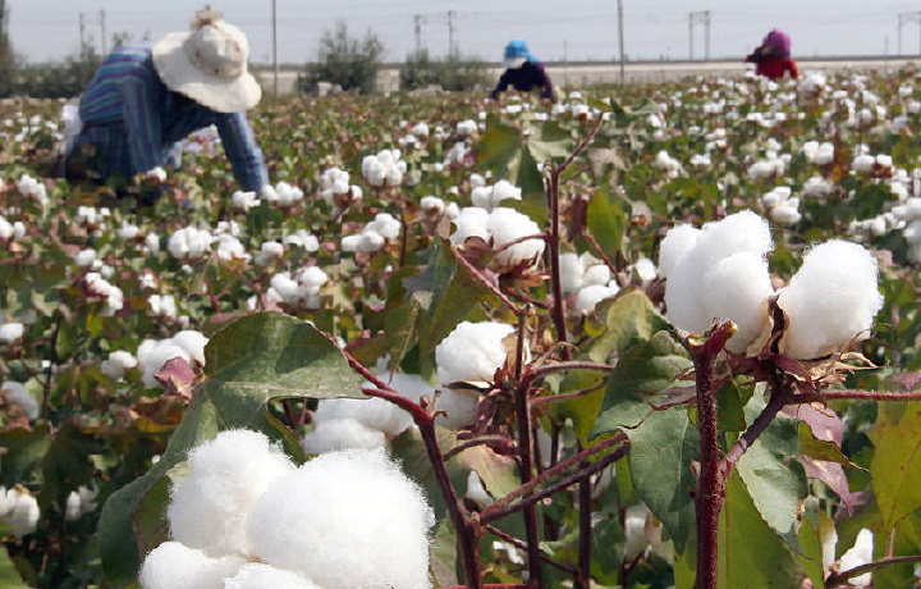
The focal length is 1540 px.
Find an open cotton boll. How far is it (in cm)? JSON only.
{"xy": [223, 491], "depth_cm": 61.3}
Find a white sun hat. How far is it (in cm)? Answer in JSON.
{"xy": [209, 64], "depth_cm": 446.3}
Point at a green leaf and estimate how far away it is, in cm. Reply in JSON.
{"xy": [279, 360], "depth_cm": 71.4}
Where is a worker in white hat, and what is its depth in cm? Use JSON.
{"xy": [170, 105], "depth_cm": 483.2}
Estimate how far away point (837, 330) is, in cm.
65.9
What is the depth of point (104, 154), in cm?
475.5
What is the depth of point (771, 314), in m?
0.667
